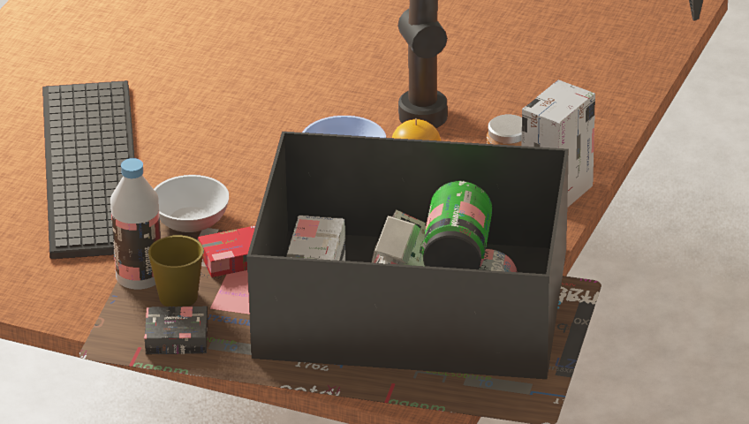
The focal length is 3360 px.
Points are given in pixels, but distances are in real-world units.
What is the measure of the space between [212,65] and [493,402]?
0.929 meters

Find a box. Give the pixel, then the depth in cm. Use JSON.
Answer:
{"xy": [226, 251], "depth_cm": 467.9}

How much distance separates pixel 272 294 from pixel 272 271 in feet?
0.124

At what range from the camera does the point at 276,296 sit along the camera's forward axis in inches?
175.46

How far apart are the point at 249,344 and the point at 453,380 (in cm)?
28.8

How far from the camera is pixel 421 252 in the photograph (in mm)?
4589

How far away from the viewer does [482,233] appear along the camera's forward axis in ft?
14.839

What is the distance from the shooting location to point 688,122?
6.319 metres

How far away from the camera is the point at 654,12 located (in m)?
5.235

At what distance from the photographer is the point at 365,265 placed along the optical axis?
173.56 inches

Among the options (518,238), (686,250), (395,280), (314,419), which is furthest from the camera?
(686,250)

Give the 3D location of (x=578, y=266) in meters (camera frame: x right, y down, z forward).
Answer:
(0.362, 0.096, 5.947)

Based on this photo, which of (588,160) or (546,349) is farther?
(588,160)

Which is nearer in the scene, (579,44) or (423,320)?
(423,320)

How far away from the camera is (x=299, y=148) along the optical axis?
4676mm

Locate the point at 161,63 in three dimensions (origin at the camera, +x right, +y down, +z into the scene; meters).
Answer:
(-0.326, -0.228, 5.135)

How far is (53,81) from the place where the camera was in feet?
16.718

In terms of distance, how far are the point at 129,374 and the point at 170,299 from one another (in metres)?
1.123
